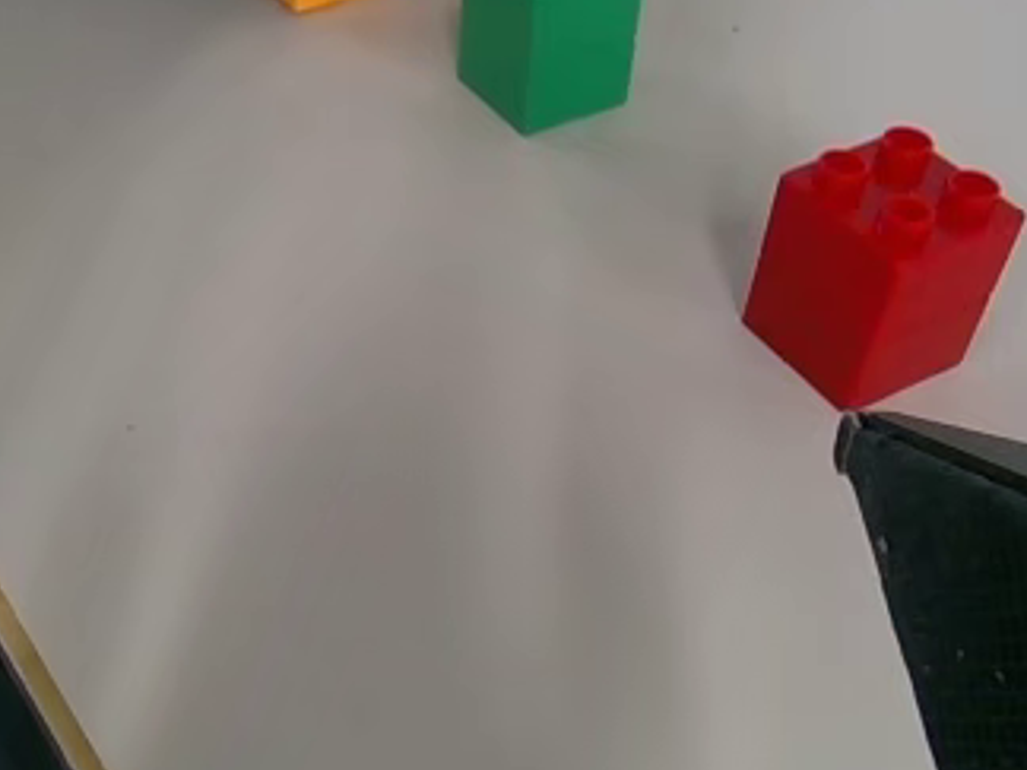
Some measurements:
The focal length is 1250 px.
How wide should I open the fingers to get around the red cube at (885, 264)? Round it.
Something like 4 centimetres.
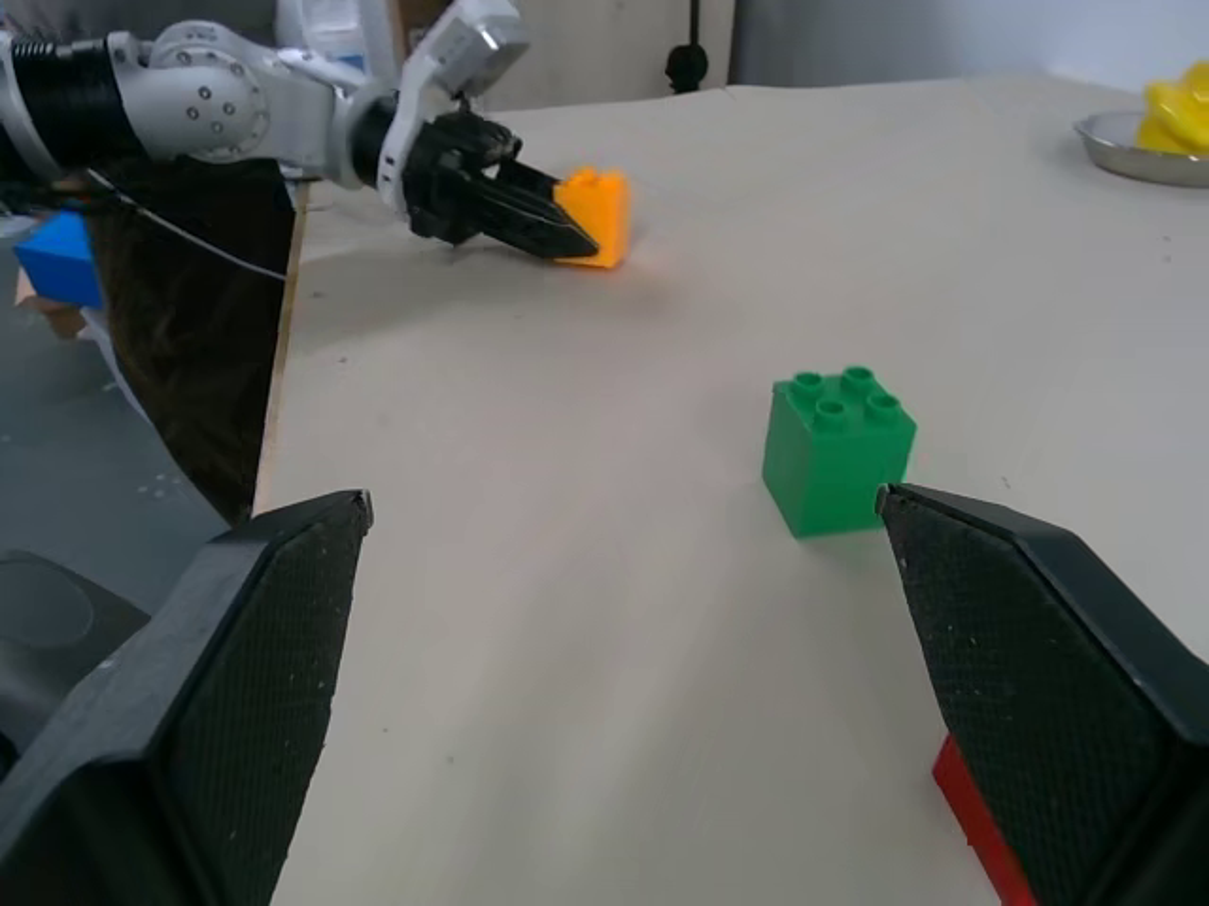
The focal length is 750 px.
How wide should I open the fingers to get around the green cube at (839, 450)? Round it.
Something like 5 centimetres.
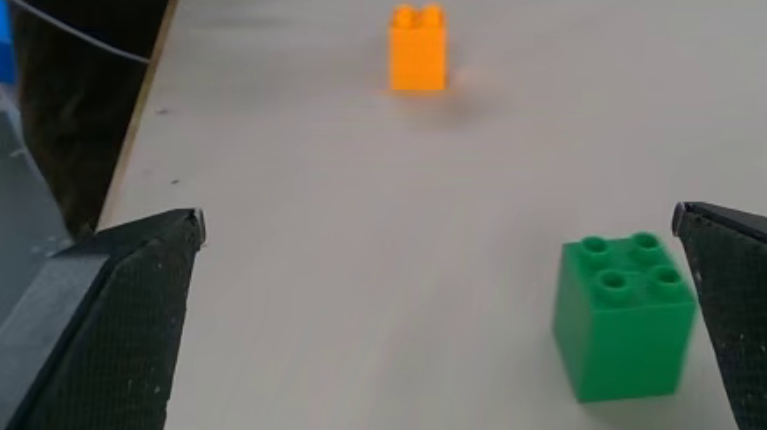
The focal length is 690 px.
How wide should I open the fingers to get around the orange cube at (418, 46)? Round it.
Something like 3 centimetres.
